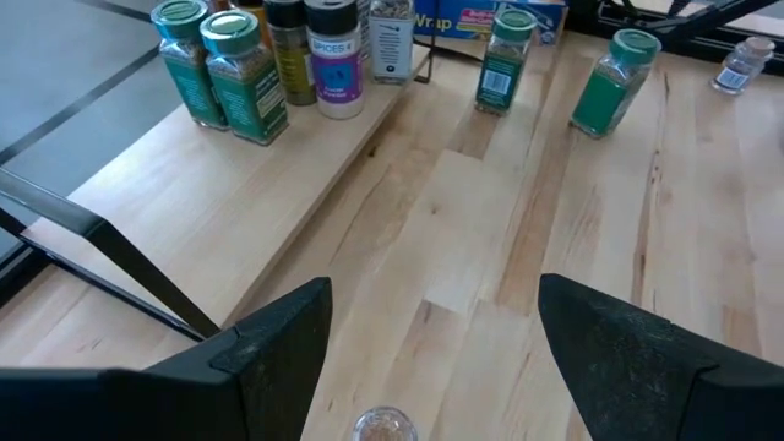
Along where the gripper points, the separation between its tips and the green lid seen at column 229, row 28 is 24.1 centimeters.
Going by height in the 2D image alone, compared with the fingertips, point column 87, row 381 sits lower.
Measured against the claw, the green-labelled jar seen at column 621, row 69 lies right.
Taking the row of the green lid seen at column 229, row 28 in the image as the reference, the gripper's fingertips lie below it.
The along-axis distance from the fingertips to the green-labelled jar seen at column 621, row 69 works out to 32.6 centimeters.
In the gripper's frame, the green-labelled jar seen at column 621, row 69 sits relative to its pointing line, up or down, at 6.7 centimeters up.
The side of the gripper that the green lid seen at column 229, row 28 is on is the left.
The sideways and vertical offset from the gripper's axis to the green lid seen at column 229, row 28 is 13.9 centimeters left and 9.3 centimeters up.
